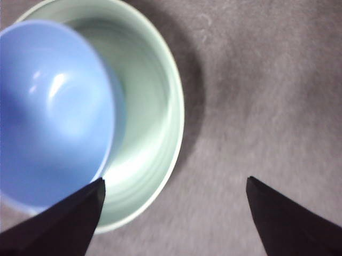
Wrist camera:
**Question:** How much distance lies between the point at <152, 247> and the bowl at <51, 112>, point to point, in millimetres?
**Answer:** around 162 millimetres

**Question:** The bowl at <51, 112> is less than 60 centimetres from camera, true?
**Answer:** yes

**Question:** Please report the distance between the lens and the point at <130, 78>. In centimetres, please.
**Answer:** around 21.7 centimetres

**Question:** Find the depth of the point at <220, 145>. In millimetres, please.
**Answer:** around 198 millimetres

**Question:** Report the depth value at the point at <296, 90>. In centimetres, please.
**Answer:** around 18.0 centimetres

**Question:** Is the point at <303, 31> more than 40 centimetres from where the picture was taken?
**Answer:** no

